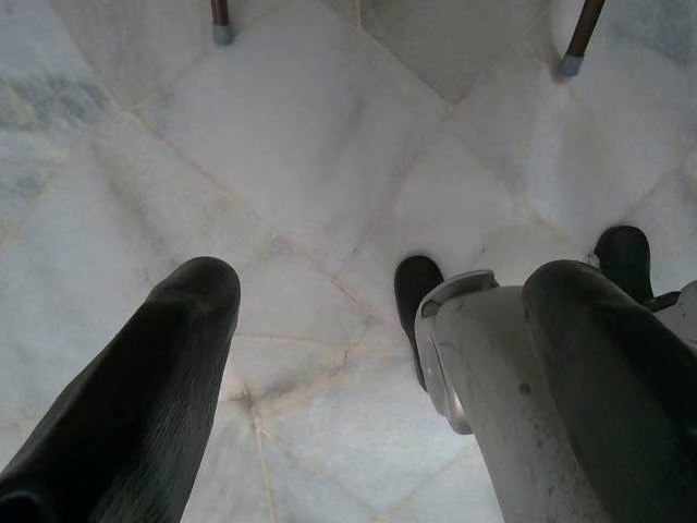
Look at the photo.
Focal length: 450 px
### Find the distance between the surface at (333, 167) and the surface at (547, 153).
27.3 centimeters

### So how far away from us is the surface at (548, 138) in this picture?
56.3 centimeters

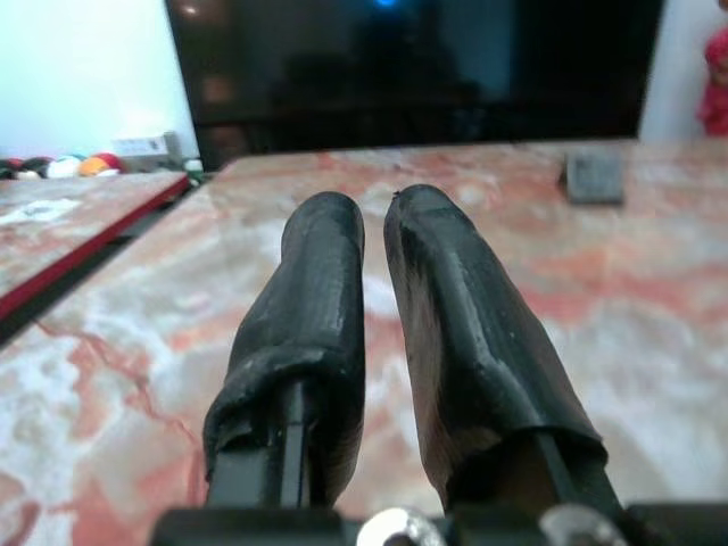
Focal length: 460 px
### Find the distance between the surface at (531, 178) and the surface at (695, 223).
20.2 centimeters

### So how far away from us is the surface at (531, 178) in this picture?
60.0 centimeters

